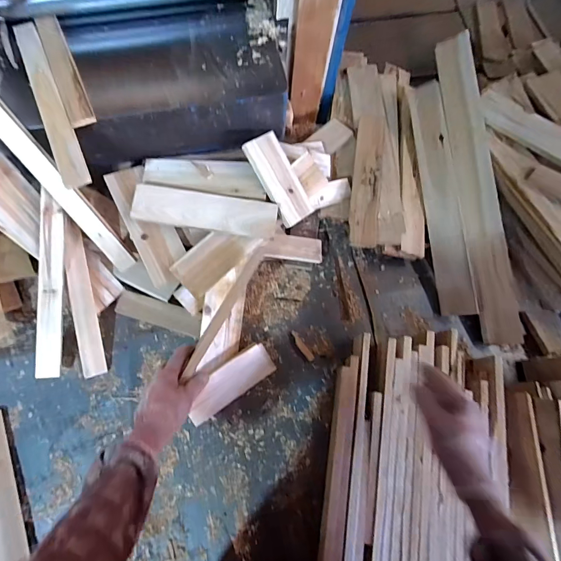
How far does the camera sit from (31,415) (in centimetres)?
65.2

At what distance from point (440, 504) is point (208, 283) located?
0.530 meters

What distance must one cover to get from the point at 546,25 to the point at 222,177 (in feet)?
6.238

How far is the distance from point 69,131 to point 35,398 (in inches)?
19.93

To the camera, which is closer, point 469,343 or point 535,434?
point 535,434

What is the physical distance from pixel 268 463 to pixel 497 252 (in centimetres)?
60.5

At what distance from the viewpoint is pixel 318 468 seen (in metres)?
0.660

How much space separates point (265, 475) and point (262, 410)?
110mm

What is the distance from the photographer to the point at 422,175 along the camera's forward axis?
0.795 meters

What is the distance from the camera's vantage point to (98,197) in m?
0.681

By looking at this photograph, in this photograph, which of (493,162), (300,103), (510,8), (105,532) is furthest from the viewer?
(510,8)

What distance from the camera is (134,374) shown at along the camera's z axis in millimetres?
685

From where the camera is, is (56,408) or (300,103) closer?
(56,408)

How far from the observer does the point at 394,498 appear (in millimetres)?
589

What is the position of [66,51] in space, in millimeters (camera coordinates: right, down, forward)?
(-391, -417, 599)

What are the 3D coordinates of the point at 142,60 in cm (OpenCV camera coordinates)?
(-25.9, -41.1, 62.3)

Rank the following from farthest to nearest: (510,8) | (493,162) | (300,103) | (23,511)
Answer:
(510,8) → (300,103) → (493,162) → (23,511)

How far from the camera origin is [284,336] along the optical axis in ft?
2.385

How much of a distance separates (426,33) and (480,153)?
1.321 meters

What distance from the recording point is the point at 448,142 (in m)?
0.769

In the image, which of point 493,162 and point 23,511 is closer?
point 23,511

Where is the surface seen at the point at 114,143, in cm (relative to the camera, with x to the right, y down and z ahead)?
(-30.5, -25.2, 61.4)

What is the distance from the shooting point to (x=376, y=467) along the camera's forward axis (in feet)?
1.974
